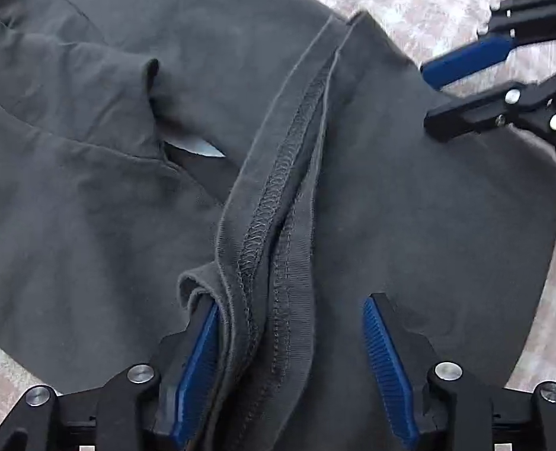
distance from camera to the spot at pixel column 108, row 300? 14.6 centimetres
How far into the scene is the spot at pixel column 543, row 314, counting from the camera? 18.6 centimetres
Tell me how far into the scene the spot at pixel column 298, row 367 sits, measured from the camera. 14.0 centimetres
The spot at pixel column 324, row 424 vs the spot at pixel column 523, row 216, which is nearer the lens? the spot at pixel column 324, row 424
Of the spot at pixel column 46, row 183 and the spot at pixel column 473, row 400, is the latter farther from the camera? Yes or no? no
What's the 3D distance the spot at pixel column 46, row 183 to the spot at pixel column 324, row 424? 17.3 centimetres
Could you work out the distance between the spot at pixel column 543, row 314 and the spot at pixel column 523, row 216? 6.9 centimetres
